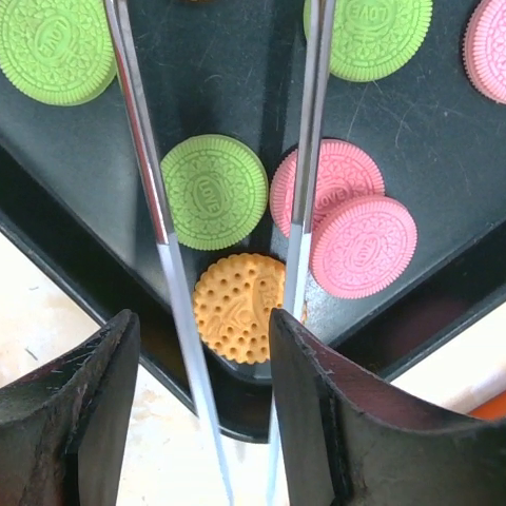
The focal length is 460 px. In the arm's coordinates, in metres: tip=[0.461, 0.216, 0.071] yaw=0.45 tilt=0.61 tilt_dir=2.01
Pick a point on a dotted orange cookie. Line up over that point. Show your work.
Dotted orange cookie: pixel (238, 307)
Spot straight below the gripper: (205, 283)
Error right in the image: about 0.014 m
Error up in the image: about -0.010 m
Image right, in the arm's axes = (cos(yaw), sin(yaw)) = (cos(0.45), sin(0.45)) = (0.900, 0.435)
Image up, in the arm's axes = (-sin(yaw), cos(yaw)) = (-0.435, 0.900)
Move = error right * image right + error up * image up = 0.014 * (0.900, 0.435) + (-0.010) * (-0.435, 0.900) = (0.017, -0.003) m
Goal = tip + move = (0.461, 0.216) + (0.017, -0.003) = (0.478, 0.213) m
Distance to move = sqrt(0.017^2 + (-0.003)^2) = 0.017 m
Already lined up (within 0.02 m)? 0.017 < 0.02, so yes
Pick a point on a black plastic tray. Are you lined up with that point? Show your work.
Black plastic tray: pixel (445, 149)
Spot straight below the gripper: (205, 283)
Error right in the image: about 0.095 m
Error up in the image: about 0.054 m
Image right, in the arm's axes = (cos(yaw), sin(yaw)) = (cos(0.45), sin(0.45)) = (0.900, 0.435)
Image up, in the arm's axes = (-sin(yaw), cos(yaw)) = (-0.435, 0.900)
Move = error right * image right + error up * image up = 0.095 * (0.900, 0.435) + 0.054 * (-0.435, 0.900) = (0.062, 0.090) m
Goal = tip + move = (0.461, 0.216) + (0.062, 0.090) = (0.523, 0.306) m
Distance to move = sqrt(0.062^2 + 0.090^2) = 0.109 m
Lined up (within 0.02 m)? 0.109 >= 0.02, so no
